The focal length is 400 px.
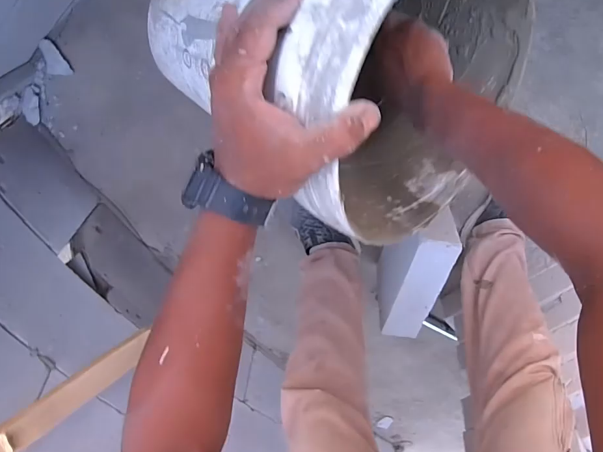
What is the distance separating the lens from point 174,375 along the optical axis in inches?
10.51

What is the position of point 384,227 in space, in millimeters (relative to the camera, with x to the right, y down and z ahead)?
(83, 2, 399)

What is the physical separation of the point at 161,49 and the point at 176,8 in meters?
0.07

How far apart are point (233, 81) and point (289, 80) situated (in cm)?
3.6

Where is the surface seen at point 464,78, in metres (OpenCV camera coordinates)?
(0.200, -0.187, 0.448)

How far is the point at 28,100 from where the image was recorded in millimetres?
703

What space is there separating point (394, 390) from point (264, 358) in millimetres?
476

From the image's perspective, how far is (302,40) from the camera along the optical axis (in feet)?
0.76

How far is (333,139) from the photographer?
22.2cm

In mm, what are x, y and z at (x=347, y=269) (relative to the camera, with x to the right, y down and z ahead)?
(88, 84, 767)

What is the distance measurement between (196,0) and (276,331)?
3.155 ft

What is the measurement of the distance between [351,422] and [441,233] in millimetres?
335

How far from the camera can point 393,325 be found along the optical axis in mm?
735

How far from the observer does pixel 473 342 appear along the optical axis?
0.66m

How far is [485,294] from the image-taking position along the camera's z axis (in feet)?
2.17

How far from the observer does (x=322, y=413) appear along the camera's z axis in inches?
20.71

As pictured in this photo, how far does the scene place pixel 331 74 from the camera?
22.9 centimetres

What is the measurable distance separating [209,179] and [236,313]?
0.339 ft
